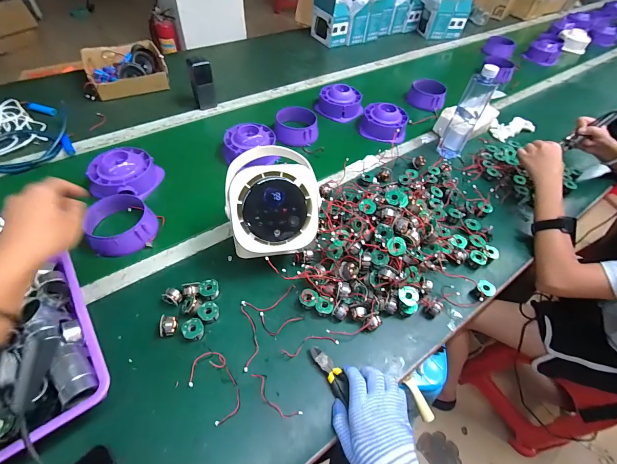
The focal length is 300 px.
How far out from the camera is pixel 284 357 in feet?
1.53

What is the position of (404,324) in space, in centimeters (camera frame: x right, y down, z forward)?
(16.9, 16.2, 52.4)

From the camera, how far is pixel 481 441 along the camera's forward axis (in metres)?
1.04

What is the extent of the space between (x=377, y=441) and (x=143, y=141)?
0.83 metres

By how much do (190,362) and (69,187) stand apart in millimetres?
301

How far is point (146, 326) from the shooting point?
491mm

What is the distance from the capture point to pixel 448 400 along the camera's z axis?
1.10 meters

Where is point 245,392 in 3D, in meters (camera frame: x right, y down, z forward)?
(-0.091, 0.233, 0.435)

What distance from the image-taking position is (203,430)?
40.4 cm

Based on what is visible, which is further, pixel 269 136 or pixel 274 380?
pixel 269 136

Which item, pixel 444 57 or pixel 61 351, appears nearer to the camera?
pixel 61 351

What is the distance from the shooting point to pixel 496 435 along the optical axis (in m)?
1.04

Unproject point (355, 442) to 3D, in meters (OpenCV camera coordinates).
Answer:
(0.059, 0.263, 0.375)

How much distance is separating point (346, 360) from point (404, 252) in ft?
0.66

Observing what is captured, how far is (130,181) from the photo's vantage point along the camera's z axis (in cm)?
64.6

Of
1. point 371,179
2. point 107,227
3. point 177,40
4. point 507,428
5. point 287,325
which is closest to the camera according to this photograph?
point 287,325

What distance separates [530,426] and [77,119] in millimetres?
1605

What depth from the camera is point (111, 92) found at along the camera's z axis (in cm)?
86.5

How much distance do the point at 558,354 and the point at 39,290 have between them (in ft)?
3.64

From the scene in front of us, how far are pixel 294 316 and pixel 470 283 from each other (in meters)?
0.34

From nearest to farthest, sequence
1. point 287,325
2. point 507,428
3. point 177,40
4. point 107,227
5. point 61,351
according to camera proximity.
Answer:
point 61,351
point 287,325
point 107,227
point 507,428
point 177,40

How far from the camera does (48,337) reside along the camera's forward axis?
15.78 inches

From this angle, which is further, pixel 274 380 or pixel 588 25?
pixel 588 25
